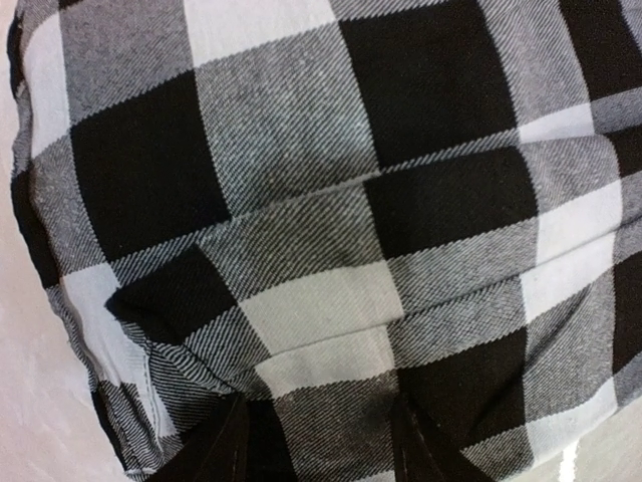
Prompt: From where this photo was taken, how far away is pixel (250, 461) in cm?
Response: 8.5 centimeters.

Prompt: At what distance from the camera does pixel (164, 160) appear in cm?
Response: 8.0 centimeters.

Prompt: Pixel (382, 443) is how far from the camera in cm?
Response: 8.3 centimeters.

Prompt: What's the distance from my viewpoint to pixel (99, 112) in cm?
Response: 7.7 centimeters.

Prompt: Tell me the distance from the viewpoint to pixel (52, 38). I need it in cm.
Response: 7.1 centimeters.

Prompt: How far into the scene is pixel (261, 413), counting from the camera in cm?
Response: 8.5 centimeters.

